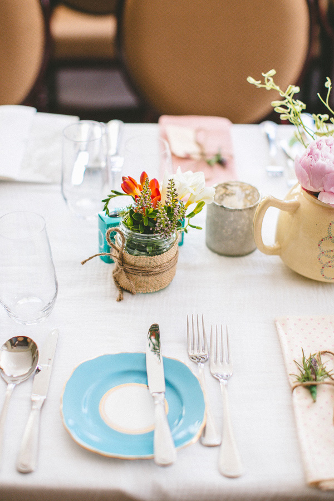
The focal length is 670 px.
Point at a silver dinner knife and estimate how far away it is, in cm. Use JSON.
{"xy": [37, 406], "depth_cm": 68.2}
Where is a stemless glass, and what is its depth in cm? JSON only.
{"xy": [84, 168], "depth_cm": 95.1}
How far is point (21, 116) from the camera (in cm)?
116.5
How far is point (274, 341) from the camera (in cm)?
77.8
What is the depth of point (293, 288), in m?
0.864
